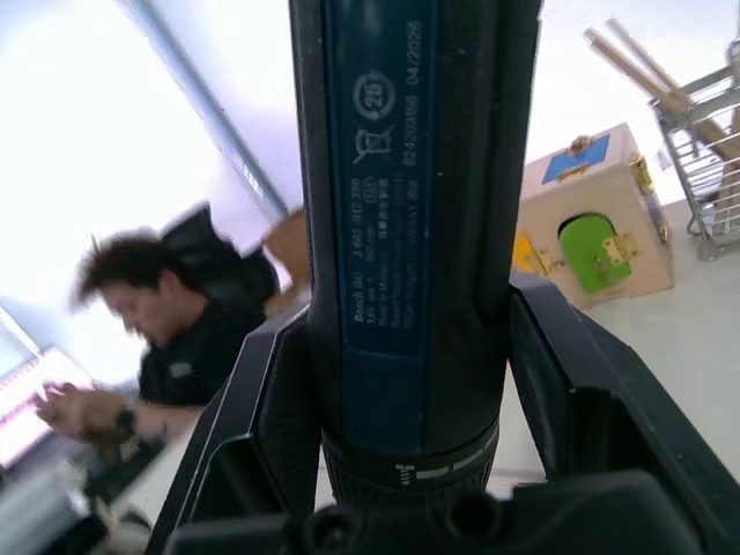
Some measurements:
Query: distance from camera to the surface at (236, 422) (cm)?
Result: Looks like 6.2 cm.
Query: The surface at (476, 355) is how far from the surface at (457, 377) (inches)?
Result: Around 0.2 in, point to point.
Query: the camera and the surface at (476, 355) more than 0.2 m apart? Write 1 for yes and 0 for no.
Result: 0
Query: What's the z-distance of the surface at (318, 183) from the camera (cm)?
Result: About 6.5 cm.
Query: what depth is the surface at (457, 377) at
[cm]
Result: That's 7.5 cm.
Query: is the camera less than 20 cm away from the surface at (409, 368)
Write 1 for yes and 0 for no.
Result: 1
